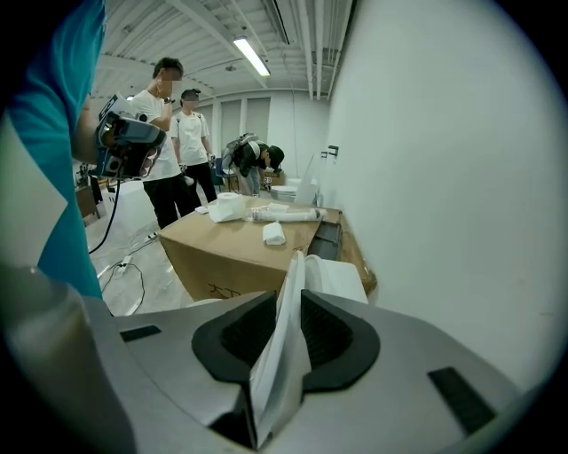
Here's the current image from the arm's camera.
<question>quick q: the point at (394,206) under 60 centimetres from the cam? Answer yes or no.</question>
<answer>Yes.</answer>
<question>How far away from the viewer does the point at (335,142) sit, in cm?</question>
<answer>156.2 centimetres.</answer>
<question>Guess how far the point at (375,300) is from the lens. I need it in cm.</question>
<answer>30.5 centimetres.</answer>
<question>How far does the camera sit from the point at (223,295), in cm?</question>
<answer>52.1 centimetres.</answer>
<question>Depth comparison between the point at (339,198) and the point at (231,181): which is farther?</question>
<answer>The point at (231,181).</answer>
<question>Tell me if the point at (252,109) is nearer to the camera than 200 centimetres. Answer yes or no.</question>
<answer>No.</answer>
